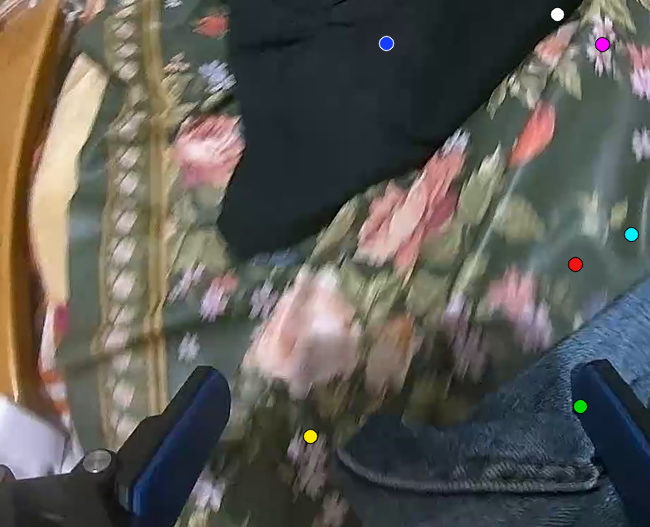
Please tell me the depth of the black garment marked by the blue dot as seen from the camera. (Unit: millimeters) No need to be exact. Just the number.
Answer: 211
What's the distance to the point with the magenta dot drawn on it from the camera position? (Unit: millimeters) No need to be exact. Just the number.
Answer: 124
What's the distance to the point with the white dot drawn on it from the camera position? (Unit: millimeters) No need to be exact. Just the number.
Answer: 147
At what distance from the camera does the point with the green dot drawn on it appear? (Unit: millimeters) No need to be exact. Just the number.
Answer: 92
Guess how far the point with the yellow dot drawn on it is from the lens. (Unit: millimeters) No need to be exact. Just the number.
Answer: 174
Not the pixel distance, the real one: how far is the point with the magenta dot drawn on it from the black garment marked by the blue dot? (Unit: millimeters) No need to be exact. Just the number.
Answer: 118
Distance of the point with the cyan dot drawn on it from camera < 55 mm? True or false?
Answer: False.
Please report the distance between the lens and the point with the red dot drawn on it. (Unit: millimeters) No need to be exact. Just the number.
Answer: 123
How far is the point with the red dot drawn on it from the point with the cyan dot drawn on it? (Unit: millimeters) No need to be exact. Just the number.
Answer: 24
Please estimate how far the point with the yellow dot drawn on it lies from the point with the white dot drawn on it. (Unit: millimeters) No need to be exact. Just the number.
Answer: 214
